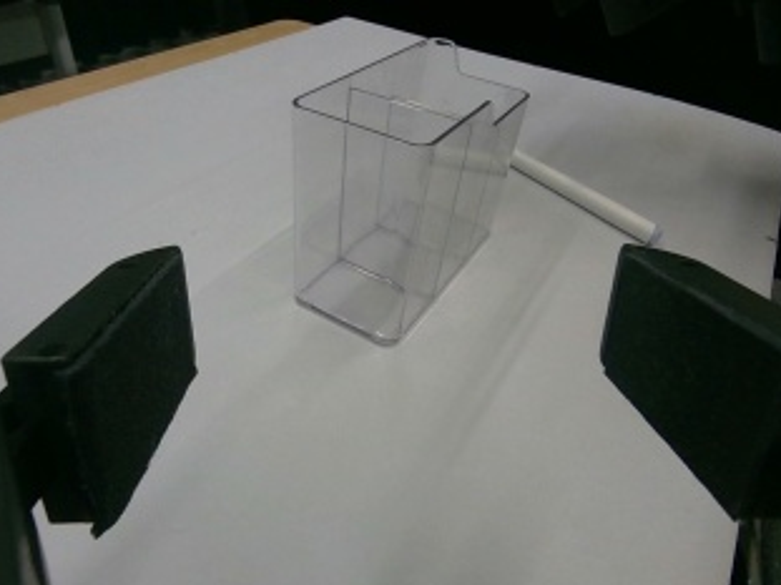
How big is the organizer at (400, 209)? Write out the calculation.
True size ≈ 16.0 cm
Opposite edges: (344, 324), (431, 38)
Size in pixels = √((431 − 344)² + (324 − 38)²) = 299 px
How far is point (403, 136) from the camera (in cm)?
24.4
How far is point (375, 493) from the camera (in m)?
0.202
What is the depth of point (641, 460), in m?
0.221
